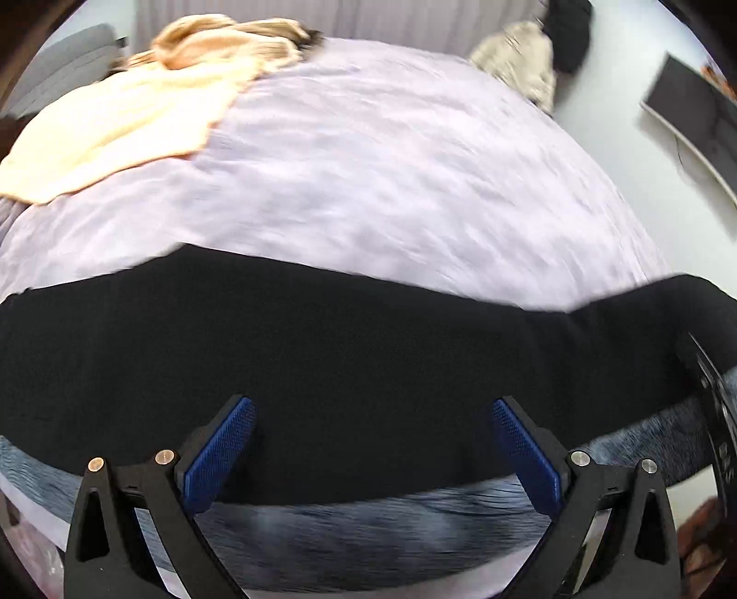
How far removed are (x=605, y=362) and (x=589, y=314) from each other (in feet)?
0.157

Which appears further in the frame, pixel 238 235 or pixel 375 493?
pixel 238 235

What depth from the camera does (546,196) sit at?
328 mm

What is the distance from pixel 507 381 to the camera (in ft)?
0.545

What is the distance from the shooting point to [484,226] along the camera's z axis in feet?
0.850

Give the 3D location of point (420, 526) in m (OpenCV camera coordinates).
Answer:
(0.026, 0.111, 0.117)

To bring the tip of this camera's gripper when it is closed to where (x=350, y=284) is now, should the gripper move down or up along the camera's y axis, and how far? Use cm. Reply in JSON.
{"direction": "up", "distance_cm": 5.4}

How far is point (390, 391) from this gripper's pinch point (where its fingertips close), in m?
0.028

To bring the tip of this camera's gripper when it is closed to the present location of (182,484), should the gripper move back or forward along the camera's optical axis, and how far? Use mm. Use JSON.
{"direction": "back", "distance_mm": 76}

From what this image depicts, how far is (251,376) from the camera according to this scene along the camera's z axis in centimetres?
14.6

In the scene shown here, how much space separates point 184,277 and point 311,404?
125mm

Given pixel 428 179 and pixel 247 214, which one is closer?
pixel 247 214

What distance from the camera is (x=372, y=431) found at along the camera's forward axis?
0.466ft

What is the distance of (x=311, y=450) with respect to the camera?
0.132 m

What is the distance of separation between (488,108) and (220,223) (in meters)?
0.659

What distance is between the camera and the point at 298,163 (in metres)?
0.276

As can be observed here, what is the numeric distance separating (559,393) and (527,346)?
0.145 ft

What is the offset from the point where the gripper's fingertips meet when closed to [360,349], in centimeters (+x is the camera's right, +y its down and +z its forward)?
(-0.5, -1.5, 3.4)

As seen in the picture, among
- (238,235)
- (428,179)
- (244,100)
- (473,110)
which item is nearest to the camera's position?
(238,235)

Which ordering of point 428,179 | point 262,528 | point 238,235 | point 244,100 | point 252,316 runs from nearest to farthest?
point 262,528, point 252,316, point 238,235, point 428,179, point 244,100

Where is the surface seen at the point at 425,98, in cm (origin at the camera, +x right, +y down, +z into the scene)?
(10.9, -42.0, 42.9)

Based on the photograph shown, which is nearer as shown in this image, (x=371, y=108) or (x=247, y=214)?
(x=247, y=214)

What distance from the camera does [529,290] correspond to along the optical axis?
0.735 ft

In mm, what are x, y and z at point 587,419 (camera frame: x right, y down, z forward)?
(165, 79, 157)

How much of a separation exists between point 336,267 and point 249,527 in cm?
17.9

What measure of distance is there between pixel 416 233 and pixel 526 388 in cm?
15.3

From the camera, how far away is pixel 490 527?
11.7 centimetres
